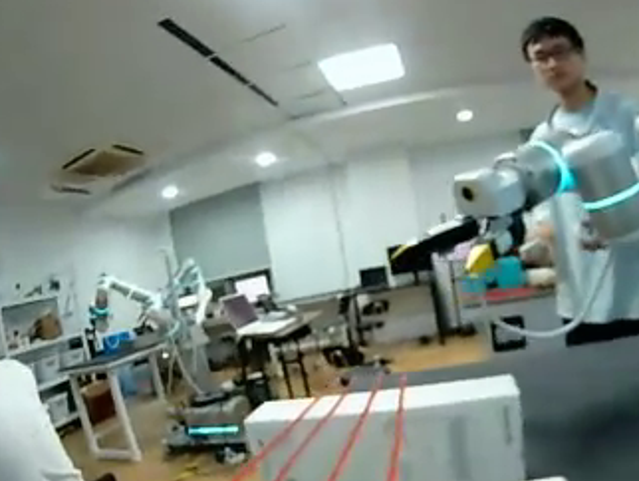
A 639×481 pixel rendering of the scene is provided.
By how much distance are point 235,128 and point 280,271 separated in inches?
91.09

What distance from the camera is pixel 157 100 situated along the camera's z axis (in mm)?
3062

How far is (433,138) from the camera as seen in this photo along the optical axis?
5.03 metres

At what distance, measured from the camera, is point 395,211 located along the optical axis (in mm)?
5200

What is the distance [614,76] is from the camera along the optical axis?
329.9cm

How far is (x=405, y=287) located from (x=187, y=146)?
9.914ft

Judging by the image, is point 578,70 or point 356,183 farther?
point 356,183

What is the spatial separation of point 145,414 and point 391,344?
9.796 feet

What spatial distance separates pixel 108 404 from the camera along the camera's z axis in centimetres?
407.6

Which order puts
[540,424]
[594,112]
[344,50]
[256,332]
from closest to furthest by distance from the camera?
1. [540,424]
2. [594,112]
3. [256,332]
4. [344,50]

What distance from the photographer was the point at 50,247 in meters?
4.33

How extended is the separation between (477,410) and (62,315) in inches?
200.23

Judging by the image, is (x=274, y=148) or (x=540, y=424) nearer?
(x=540, y=424)

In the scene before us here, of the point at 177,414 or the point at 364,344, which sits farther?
the point at 364,344

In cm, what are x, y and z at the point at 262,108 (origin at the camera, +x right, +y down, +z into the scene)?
(-55.2, -123.1, 376.7)

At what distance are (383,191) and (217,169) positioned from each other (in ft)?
6.84

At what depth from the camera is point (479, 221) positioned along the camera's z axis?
58.2 cm

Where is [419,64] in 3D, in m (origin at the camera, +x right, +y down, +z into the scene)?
(0.776, -1.533, 3.318)

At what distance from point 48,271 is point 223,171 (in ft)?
8.06

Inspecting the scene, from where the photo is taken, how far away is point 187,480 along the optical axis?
2.16 metres

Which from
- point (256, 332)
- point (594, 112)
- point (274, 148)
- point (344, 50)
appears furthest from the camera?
point (274, 148)

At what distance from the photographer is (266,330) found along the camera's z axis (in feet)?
8.16

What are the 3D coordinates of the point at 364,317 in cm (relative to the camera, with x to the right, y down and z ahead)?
(47.2, 81.2, 440.7)
